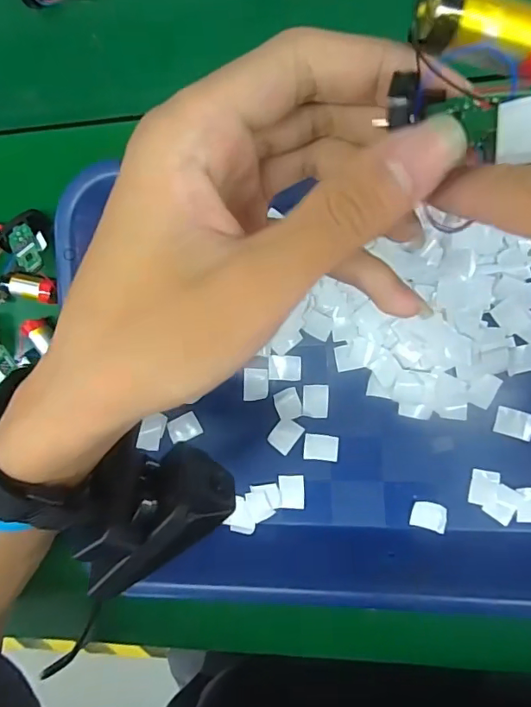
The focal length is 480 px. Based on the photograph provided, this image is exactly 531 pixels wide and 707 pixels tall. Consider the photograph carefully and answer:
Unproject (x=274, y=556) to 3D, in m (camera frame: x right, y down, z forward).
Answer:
(0.005, 0.122, 0.305)

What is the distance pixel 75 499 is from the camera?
0.588 feet

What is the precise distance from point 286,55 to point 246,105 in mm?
17

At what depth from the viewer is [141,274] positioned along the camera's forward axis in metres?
0.12

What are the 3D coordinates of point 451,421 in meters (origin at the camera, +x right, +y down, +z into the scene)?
(0.107, 0.039, 0.285)

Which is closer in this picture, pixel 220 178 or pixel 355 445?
pixel 220 178

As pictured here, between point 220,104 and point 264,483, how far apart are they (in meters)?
0.24

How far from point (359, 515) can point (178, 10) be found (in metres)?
0.34

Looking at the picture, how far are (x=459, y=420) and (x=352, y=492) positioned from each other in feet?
0.25

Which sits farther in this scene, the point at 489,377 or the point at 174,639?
the point at 174,639

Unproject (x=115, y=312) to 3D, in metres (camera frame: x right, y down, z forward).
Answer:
(-0.039, -0.011, 0.126)

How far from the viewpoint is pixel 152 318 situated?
12.4 centimetres

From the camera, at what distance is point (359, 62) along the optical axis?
12.1 cm

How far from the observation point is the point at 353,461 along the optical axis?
11.72 inches

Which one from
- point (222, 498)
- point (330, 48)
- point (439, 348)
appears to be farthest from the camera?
point (439, 348)

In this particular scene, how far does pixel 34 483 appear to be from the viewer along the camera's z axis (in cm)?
16.8

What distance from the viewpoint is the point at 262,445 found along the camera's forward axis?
304 millimetres

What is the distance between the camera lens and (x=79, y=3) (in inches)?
11.56

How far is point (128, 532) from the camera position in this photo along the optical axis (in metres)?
0.18

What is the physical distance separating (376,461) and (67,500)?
0.18 meters

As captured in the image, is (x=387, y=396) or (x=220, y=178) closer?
(x=220, y=178)

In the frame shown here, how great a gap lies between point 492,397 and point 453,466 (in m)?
0.05

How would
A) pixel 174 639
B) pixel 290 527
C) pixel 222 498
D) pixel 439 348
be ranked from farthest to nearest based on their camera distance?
pixel 174 639
pixel 290 527
pixel 439 348
pixel 222 498
